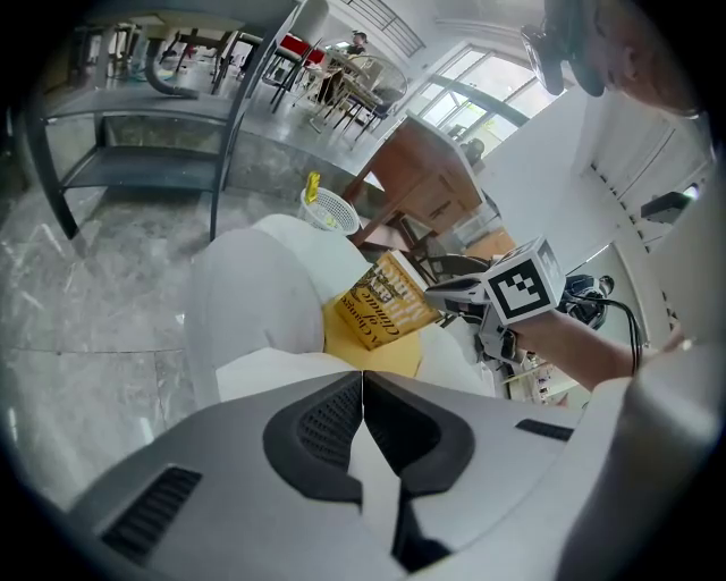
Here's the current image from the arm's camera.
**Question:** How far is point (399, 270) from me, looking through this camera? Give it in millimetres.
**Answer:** 310 mm

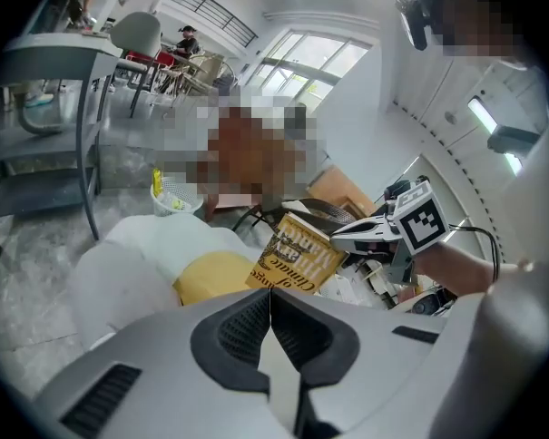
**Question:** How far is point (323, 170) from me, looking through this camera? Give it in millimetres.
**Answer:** 2929 mm

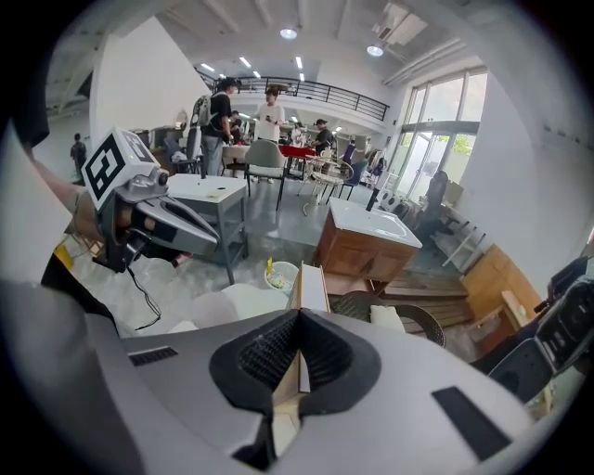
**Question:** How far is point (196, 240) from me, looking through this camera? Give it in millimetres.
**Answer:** 142 mm

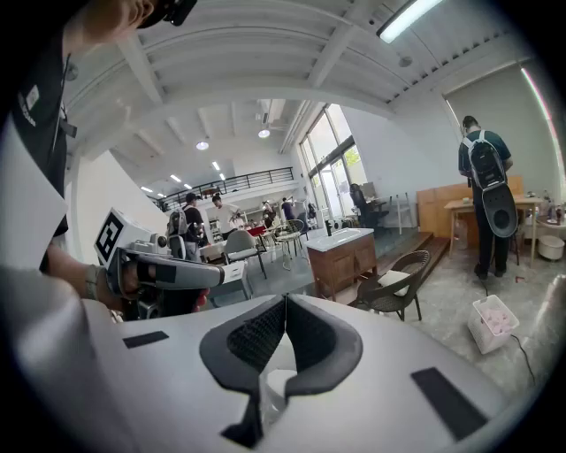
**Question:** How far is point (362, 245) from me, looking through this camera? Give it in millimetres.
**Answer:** 1200 mm

